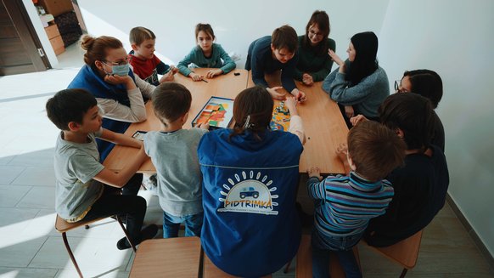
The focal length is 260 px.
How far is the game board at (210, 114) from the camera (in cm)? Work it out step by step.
Endpoints: (191, 121), (231, 121)
True span ≈ 28.5 cm
Apparent span = 231 − 191 = 40 px
Distance from the camera = focal length × true span ÷ apparent span = 260 × 28.5 ÷ 40 = 185.2 cm
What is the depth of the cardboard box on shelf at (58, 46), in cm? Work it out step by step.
Endpoints: (54, 37), (61, 53)
True span ≈ 33.4 cm
Apparent span = √((61 − 54)² + (53 − 37)²) = 17 px
Distance from the camera = focal length × true span ÷ apparent span = 260 × 33.4 ÷ 17 = 510.8 cm
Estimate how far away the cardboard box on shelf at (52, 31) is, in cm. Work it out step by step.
Endpoints: (46, 34), (58, 29)
True span ≈ 23.7 cm
Apparent span = √((58 − 46)² + (34 − 29)²) = 13 px
Distance from the camera = focal length × true span ÷ apparent span = 260 × 23.7 ÷ 13 = 474.0 cm
